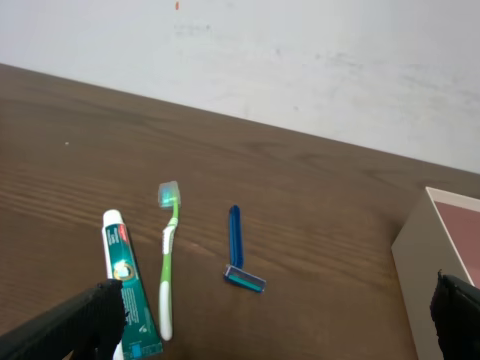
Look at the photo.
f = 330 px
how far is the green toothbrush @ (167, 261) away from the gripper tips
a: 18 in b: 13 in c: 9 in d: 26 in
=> c: 9 in
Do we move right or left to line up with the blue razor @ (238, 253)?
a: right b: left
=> b: left
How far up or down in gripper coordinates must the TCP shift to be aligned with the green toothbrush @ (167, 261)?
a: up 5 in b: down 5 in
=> b: down 5 in
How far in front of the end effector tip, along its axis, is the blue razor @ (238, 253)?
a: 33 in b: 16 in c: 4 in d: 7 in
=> d: 7 in
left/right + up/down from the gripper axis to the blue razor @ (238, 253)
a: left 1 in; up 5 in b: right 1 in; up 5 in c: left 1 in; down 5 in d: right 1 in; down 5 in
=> c: left 1 in; down 5 in
